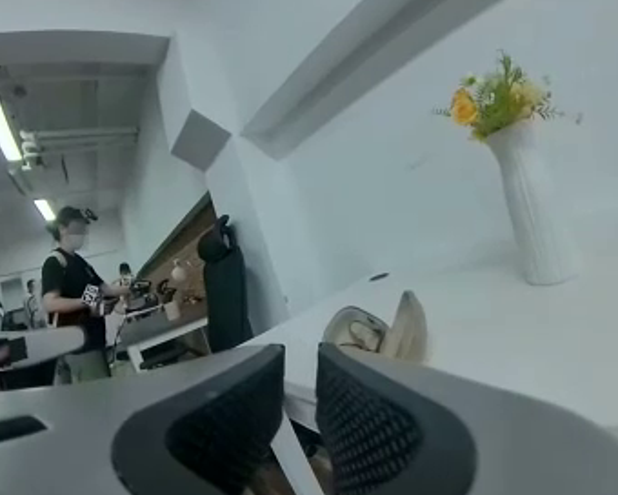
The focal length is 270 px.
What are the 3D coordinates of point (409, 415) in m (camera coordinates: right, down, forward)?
(0.026, 0.044, 0.065)

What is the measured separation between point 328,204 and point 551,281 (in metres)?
0.82

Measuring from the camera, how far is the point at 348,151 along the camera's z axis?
934 mm

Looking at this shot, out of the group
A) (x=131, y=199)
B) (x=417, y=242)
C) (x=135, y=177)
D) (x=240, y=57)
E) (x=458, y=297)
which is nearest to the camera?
(x=458, y=297)

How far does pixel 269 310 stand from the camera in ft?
4.03

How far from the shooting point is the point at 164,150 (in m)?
2.17

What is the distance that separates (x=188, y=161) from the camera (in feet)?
4.49

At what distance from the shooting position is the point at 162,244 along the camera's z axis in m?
2.80

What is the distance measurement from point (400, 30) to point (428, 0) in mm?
118

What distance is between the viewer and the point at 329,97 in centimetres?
91.5

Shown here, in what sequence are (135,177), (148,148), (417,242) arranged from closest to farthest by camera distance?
1. (417,242)
2. (148,148)
3. (135,177)

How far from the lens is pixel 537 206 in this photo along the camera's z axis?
0.33m

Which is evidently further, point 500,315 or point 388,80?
point 388,80

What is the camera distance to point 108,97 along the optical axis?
96.79 inches

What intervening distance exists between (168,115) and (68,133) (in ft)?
8.66

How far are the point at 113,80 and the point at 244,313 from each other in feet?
9.98

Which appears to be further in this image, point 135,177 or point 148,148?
point 135,177

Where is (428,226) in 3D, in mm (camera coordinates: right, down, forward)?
(362, -59, 797)

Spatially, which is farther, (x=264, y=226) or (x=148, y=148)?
(x=148, y=148)

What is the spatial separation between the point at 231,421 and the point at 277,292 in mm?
1077

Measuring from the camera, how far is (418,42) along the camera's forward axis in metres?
0.63

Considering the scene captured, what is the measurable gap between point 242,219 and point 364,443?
119.9 cm

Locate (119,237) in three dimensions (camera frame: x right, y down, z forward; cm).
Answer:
(-443.3, -14.5, 564.8)
